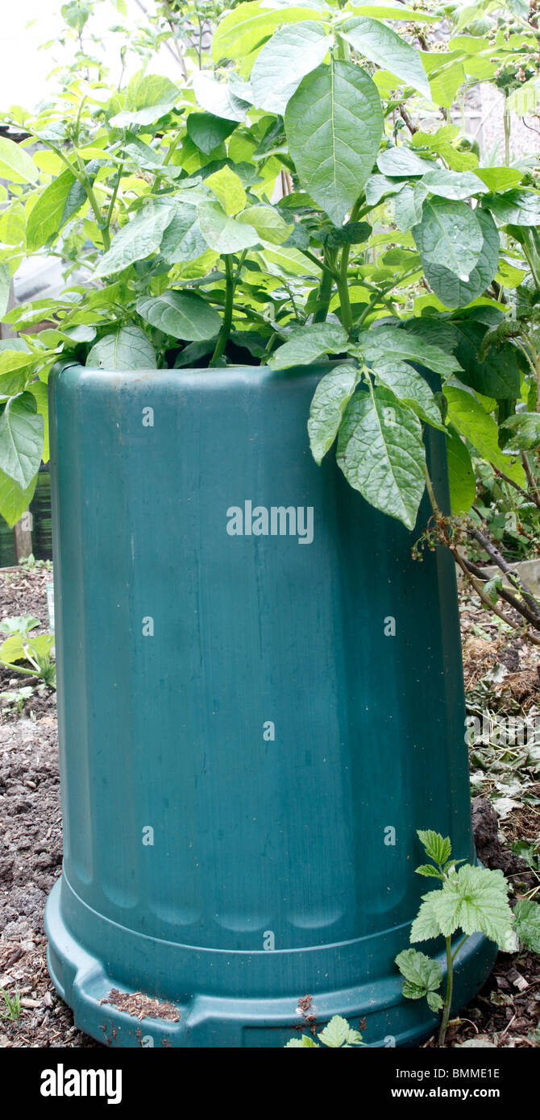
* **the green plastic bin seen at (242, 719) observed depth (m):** 1.26
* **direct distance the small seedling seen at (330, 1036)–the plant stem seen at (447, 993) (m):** 0.16
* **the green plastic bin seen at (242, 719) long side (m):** 0.70
